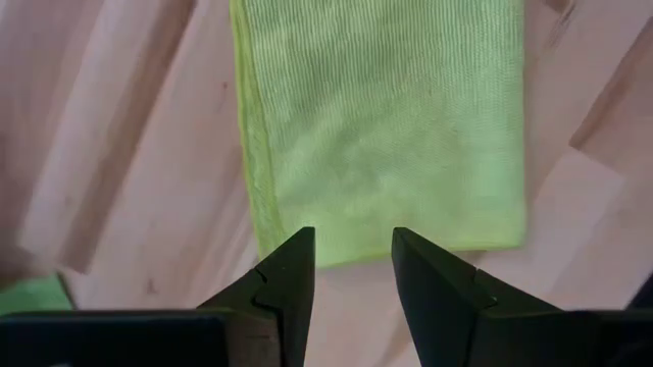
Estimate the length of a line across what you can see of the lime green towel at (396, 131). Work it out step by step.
Physical size ~ 15.6 cm
Edges: (240, 133), (521, 131)
Apparent size = sqrt((521 - 240)**2 + (133 - 131)**2) = 281 px
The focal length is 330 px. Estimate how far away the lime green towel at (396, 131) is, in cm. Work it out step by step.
Distance from the camera = focal length * physical size / apparent size = 330 * 15.6 / 281 = 18.3 cm
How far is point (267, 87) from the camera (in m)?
0.174
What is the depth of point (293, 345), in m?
0.070
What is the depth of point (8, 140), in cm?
17.9
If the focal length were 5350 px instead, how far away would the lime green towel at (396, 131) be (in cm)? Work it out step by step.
Distance from the camera = focal length * physical size / apparent size = 5350 * 15.6 / 281 = 297.0 cm
